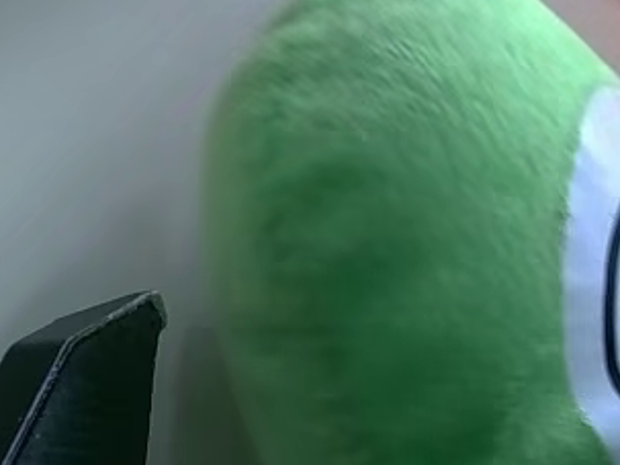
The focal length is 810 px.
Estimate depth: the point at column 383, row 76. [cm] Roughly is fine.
About 8 centimeters.

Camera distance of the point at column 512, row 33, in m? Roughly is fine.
About 0.09 meters.

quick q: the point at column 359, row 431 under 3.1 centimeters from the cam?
No.

